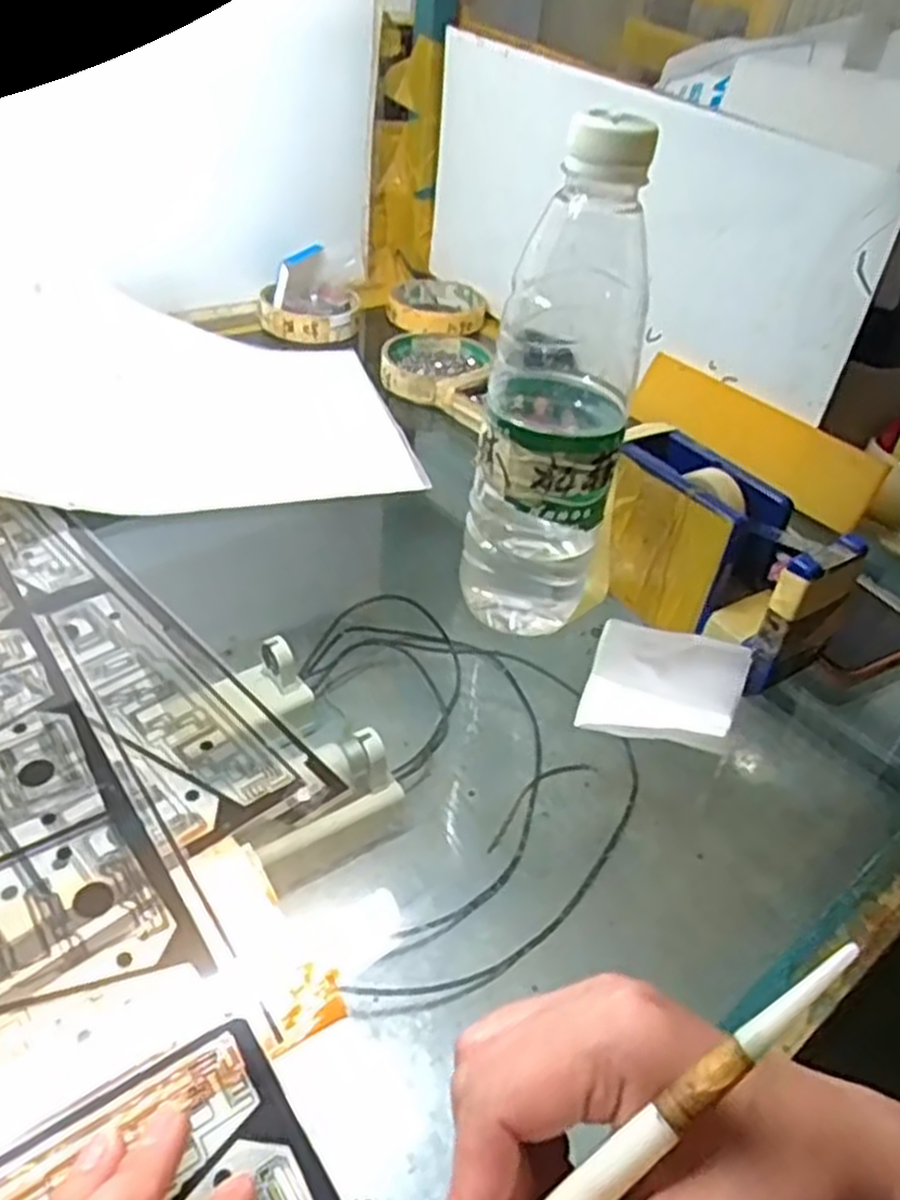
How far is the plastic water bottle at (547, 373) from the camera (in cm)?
38.6
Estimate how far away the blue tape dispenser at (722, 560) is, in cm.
42.1
